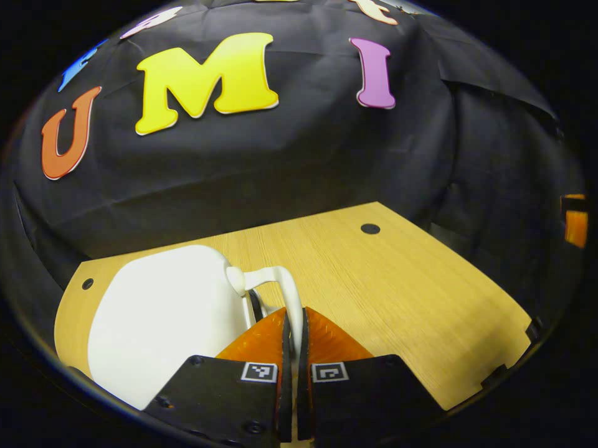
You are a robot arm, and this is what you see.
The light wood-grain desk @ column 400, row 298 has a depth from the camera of 29 centimetres.
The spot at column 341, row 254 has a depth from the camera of 42 centimetres.
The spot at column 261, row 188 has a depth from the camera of 47 centimetres.
